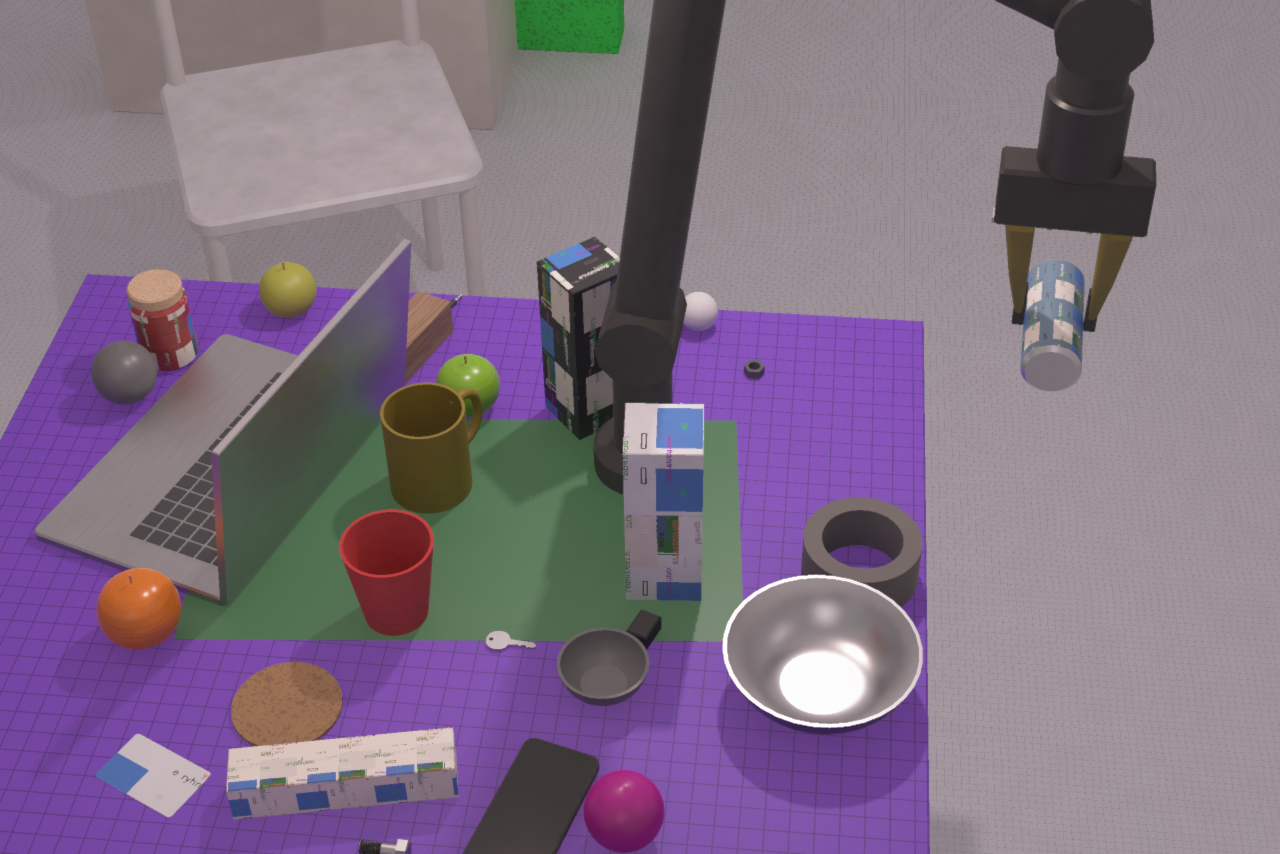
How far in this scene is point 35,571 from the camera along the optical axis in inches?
70.46

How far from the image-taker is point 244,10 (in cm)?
355.2

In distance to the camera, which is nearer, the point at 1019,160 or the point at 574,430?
the point at 1019,160

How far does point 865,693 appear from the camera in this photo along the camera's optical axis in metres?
1.66

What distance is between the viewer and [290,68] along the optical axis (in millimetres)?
2992

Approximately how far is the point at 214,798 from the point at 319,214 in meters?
1.30

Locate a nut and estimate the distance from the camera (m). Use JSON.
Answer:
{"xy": [756, 372], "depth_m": 1.978}

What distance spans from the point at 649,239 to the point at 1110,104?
0.41 metres

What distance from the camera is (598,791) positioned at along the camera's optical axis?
1519 millimetres

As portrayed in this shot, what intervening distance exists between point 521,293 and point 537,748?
5.782 ft

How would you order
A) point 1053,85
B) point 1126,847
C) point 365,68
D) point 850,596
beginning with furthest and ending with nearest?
1. point 365,68
2. point 1126,847
3. point 850,596
4. point 1053,85

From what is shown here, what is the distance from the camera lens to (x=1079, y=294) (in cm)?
169.4

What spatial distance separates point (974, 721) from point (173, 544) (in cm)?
123.9

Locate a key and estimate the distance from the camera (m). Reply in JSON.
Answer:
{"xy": [505, 641], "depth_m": 1.712}

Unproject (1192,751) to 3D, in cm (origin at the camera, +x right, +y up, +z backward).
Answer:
(75.1, -44.1, -254.1)

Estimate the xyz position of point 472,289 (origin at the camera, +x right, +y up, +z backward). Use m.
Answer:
(-0.261, 0.214, -2.915)

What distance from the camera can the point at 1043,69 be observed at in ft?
12.54

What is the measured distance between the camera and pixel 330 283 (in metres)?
3.33

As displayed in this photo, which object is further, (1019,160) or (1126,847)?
(1126,847)
